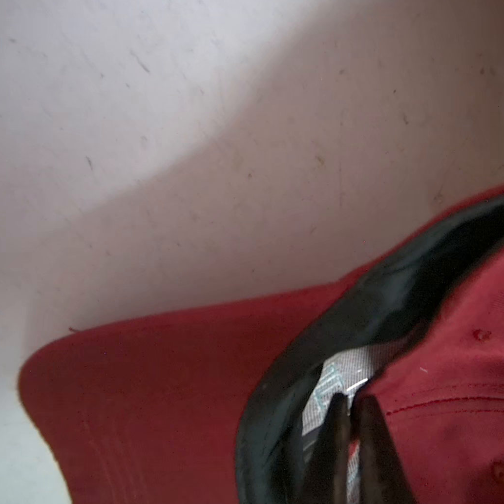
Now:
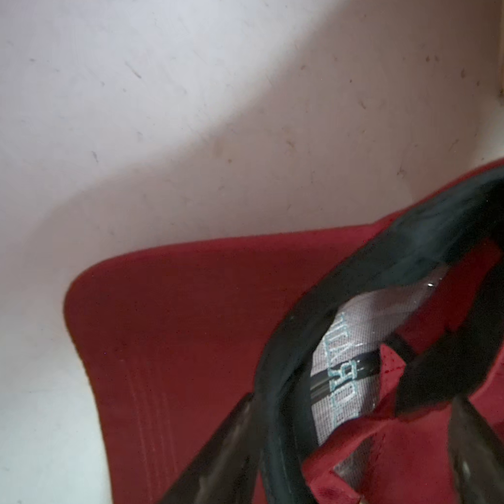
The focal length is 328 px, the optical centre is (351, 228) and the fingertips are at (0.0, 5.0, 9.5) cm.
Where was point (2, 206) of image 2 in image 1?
out of view
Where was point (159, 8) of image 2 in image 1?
out of view
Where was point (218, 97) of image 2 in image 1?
[240, 101]
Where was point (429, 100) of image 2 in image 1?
[477, 119]
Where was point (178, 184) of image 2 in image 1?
[188, 199]
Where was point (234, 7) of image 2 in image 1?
out of view
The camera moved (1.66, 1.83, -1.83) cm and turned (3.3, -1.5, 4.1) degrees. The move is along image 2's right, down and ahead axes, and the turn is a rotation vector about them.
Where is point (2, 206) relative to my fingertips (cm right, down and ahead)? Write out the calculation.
In image 1: out of view, so can't triangulate
Depth by eye: about 12.1 cm
Right of the camera = (x - centre x) * depth / focal length = (2 - 351) * 12.1 / 328 = -12.9 cm
Down from the camera = (y - centre y) * depth / focal length = (206 - 228) * 12.1 / 328 = -0.8 cm
Offset = (right, down, depth) - fingertips = (-12.9, -0.8, 12.1) - (0.0, 5.0, 9.5) = (-12.9, -5.8, 2.6) cm
Between the fingers? no
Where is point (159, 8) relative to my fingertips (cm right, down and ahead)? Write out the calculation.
In image 1: out of view, so can't triangulate
Depth by eye: about 12.2 cm
Right of the camera: about -7.2 cm
Down from the camera: about -7.7 cm
Offset = (right, down, depth) - fingertips = (-7.2, -7.7, 12.2) - (0.0, 5.0, 9.5) = (-7.2, -12.7, 2.7) cm
Between the fingers? no
